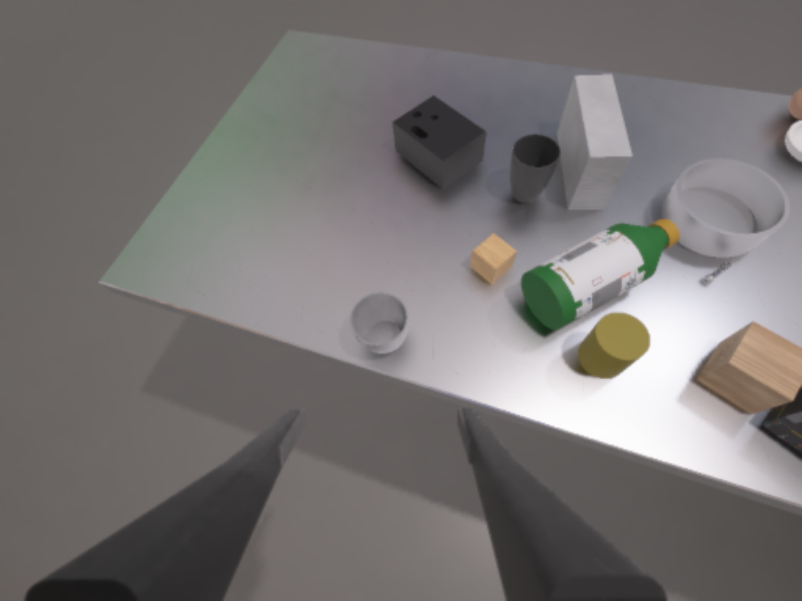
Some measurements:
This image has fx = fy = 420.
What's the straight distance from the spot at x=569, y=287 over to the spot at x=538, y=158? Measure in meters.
0.193 m
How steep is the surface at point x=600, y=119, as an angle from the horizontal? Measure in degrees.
0°
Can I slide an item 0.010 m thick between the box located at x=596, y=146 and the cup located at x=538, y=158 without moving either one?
yes
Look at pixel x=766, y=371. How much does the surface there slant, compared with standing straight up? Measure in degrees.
90°
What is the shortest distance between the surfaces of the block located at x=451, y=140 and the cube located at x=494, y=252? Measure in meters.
0.108 m
